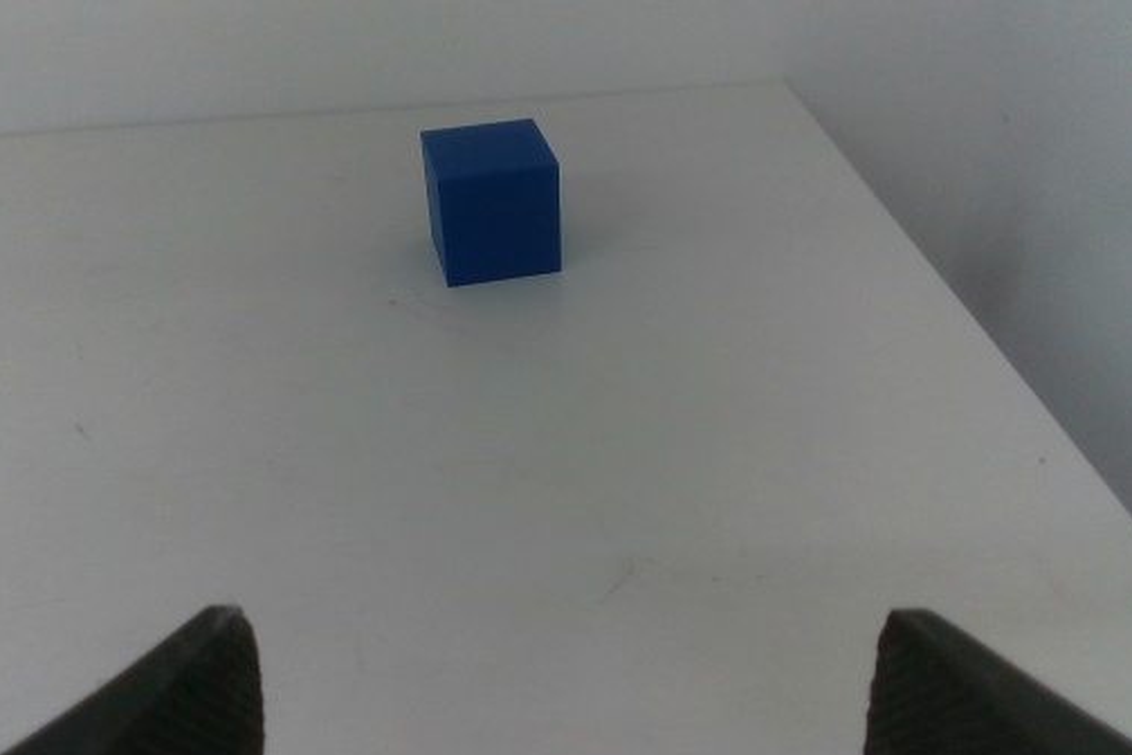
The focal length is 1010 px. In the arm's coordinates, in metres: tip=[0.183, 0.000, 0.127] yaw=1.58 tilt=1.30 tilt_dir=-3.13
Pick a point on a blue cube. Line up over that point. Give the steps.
Blue cube: at (495, 201)
Going straight down, the gripper lands: below the image
Gap right in the image ≈ -0.018 m
Gap up in the image ≈ 0.316 m
Image right, in the arm's axes = (cos(yaw), sin(yaw)) = (cos(1.58), sin(1.58)) = (-0.009, 1.000)
Image up, in the arm's axes = (-sin(yaw), cos(yaw)) = (-1.000, -0.009)
Move = gap right × image right + gap up × image up = -0.018 × (-0.009, 1.000) + 0.316 × (-1.000, -0.009) = (-0.316, -0.021) m
Goal = tip + move = (0.183, 0.000) + (-0.316, -0.021) = (-0.133, -0.021) m
Length of the move = √((-0.316)² + (-0.021)²) = 0.317 m
Lined up before the move (within 0.02 m)? 0.317 ≥ 0.02, so no
